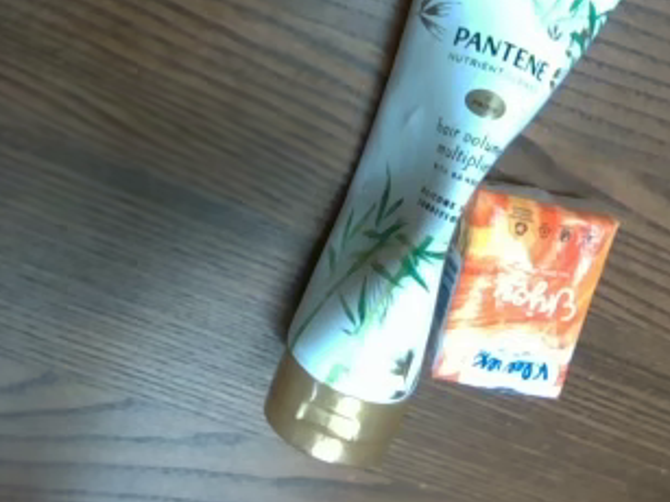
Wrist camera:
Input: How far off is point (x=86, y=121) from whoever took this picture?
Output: 245 millimeters.
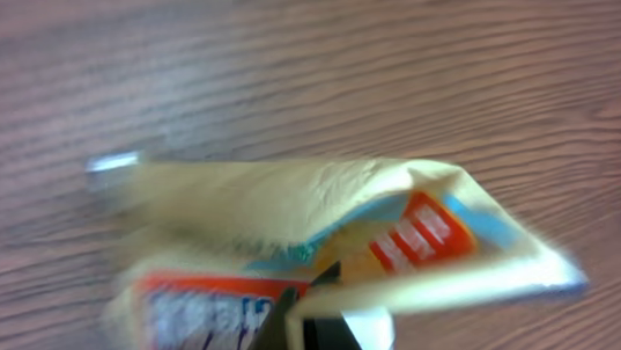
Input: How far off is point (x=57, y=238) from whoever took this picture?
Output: 196 millimeters.
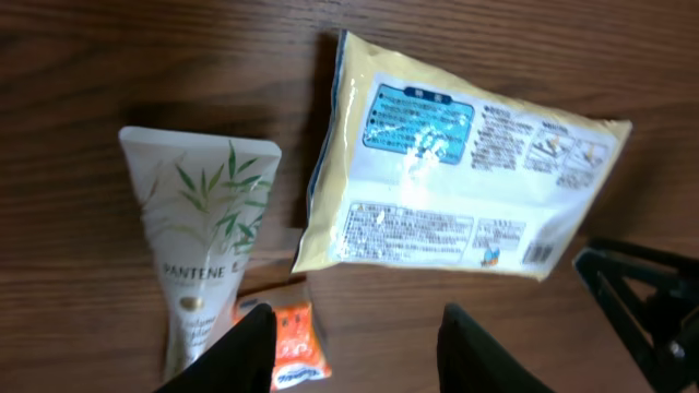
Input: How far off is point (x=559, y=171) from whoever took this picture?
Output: 233 millimeters.
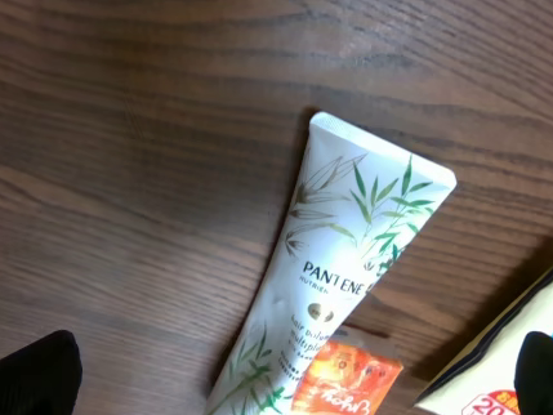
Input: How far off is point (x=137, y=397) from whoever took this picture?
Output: 271 millimeters.
